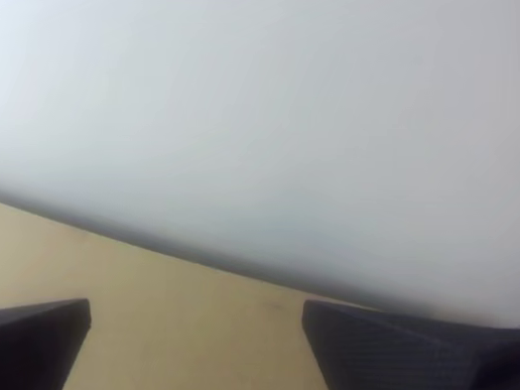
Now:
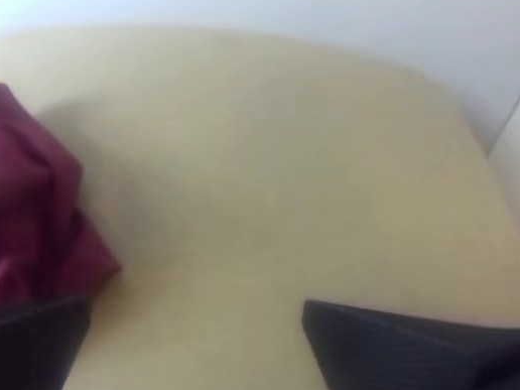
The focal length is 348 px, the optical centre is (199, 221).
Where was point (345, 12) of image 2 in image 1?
[392, 251]
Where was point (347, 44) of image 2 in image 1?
[387, 277]
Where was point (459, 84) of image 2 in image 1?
[482, 304]
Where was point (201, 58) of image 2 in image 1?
[256, 340]
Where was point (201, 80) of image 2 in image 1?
[254, 375]
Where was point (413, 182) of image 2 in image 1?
out of view
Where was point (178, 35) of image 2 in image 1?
[237, 295]
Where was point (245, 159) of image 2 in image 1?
out of view
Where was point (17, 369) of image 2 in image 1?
on the gripper
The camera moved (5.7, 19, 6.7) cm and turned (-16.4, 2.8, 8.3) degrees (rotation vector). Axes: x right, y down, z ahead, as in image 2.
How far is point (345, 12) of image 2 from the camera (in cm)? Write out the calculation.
Same point in image 1: (392, 251)
Lens distortion: too large to triangulate
Depth by eye ~ 44.3 cm
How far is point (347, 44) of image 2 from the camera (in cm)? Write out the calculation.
Same point in image 1: (387, 277)
Lens distortion: too large to triangulate
Depth by eye ~ 48.8 cm
